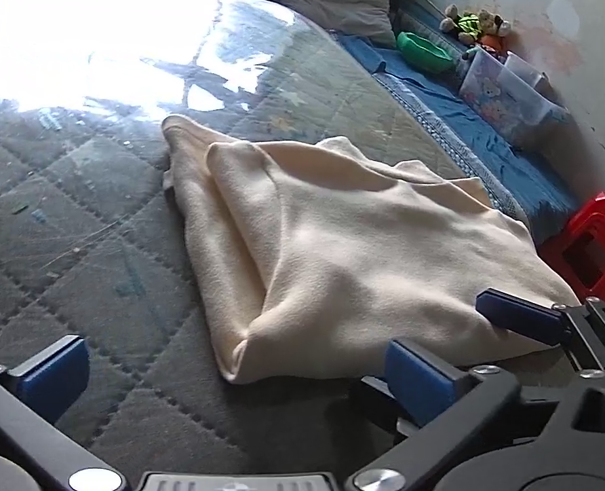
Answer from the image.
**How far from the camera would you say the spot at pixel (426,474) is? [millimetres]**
67 millimetres

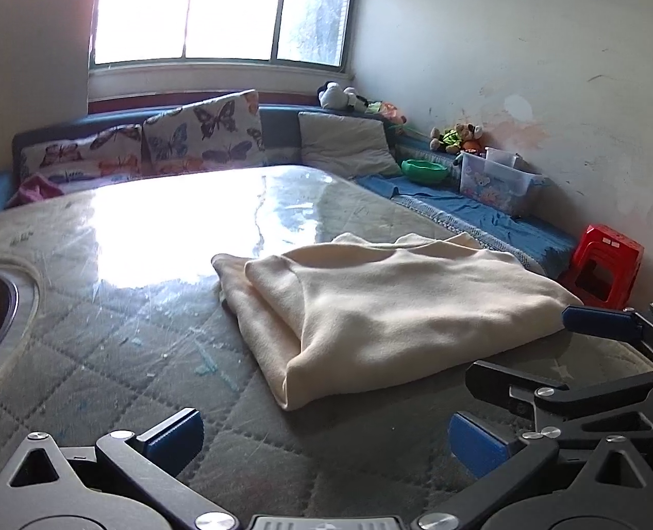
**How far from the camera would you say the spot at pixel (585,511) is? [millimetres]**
48 millimetres

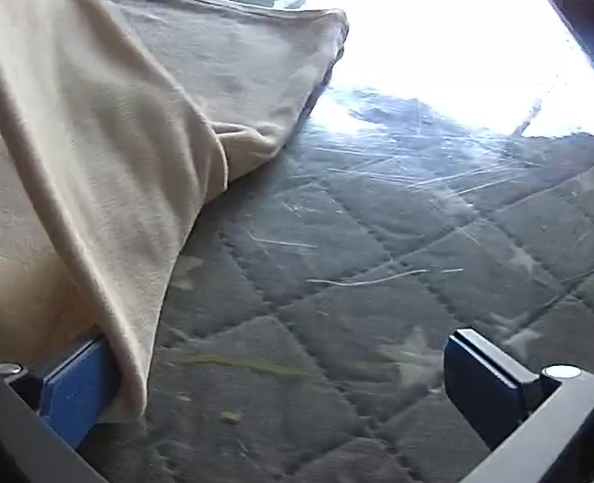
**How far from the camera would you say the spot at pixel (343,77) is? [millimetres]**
324 millimetres

